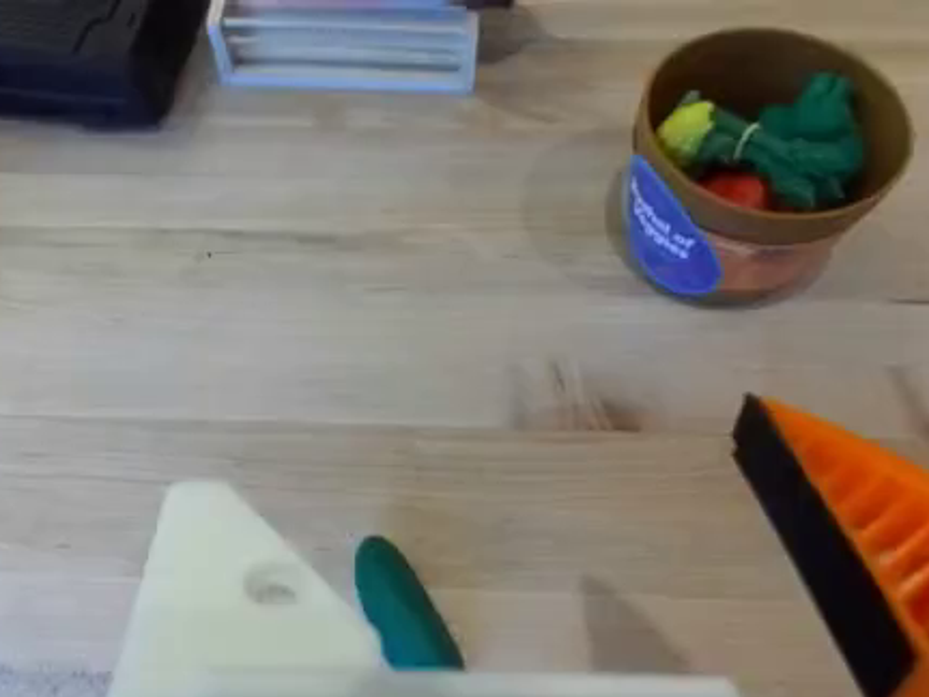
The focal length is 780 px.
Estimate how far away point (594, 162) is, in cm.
53.2
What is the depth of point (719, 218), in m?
0.398
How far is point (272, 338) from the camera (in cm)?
47.9
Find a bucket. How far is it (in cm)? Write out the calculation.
Position in the image: (721, 254)
Edges: (650, 83), (837, 238)
Span in the image = √((837 − 650)² + (238 − 83)²) = 243 px
True span ≈ 13.2 cm
Distance from the camera = focal length × true span ÷ span in the image = 780 × 13.2 ÷ 243 = 42.4 cm
